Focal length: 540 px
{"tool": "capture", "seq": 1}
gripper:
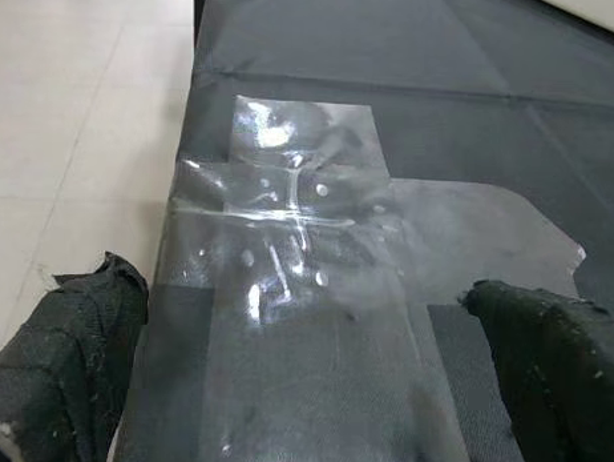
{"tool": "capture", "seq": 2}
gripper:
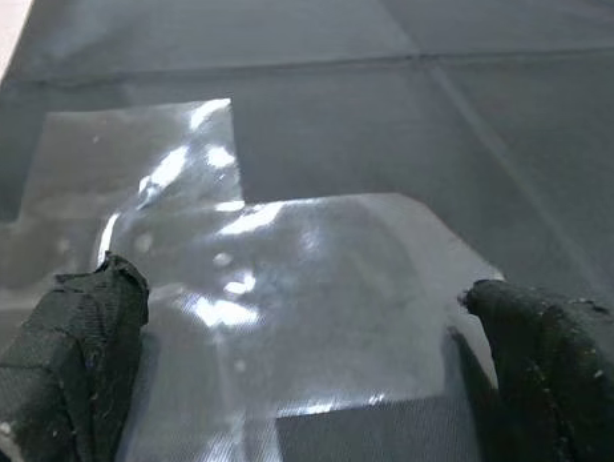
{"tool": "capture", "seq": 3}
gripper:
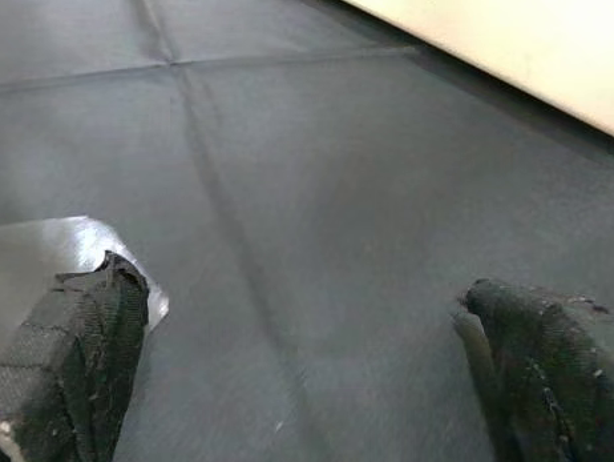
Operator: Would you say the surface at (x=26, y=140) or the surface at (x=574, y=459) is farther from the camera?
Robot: Of the surface at (x=26, y=140) and the surface at (x=574, y=459), the camera is farther from the surface at (x=26, y=140).
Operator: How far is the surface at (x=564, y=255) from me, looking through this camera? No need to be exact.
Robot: The estimated depth of the surface at (x=564, y=255) from the camera is 14 cm.
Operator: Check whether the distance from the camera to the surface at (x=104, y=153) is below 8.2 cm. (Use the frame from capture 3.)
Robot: No
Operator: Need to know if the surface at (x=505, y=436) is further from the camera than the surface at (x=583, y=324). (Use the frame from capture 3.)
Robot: Yes
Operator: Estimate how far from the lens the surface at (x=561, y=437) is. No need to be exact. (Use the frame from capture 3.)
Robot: Looking through the camera, the surface at (x=561, y=437) is about 8 cm away.
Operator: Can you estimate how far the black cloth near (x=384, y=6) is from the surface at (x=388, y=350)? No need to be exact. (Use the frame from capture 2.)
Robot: Going straight from the surface at (x=388, y=350) to the black cloth near (x=384, y=6) covers 17 cm.
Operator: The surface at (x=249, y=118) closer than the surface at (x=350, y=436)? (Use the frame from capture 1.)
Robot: No
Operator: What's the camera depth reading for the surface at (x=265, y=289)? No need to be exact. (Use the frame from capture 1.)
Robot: The surface at (x=265, y=289) has a depth from the camera of 15 cm.
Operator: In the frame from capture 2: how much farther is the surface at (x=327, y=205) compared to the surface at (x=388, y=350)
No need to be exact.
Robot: The surface at (x=327, y=205) is farther from the camera than the surface at (x=388, y=350) by 3 cm.
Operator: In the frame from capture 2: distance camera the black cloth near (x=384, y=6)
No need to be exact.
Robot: From the lens, the black cloth near (x=384, y=6) is about 23 cm away.
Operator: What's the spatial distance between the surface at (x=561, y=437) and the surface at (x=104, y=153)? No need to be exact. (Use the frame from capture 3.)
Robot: The real-world distance between the surface at (x=561, y=437) and the surface at (x=104, y=153) is approximately 14 cm.
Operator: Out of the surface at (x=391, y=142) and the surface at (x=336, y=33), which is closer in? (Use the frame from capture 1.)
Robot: Of the surface at (x=391, y=142) and the surface at (x=336, y=33), nearest the camera position is the surface at (x=391, y=142).
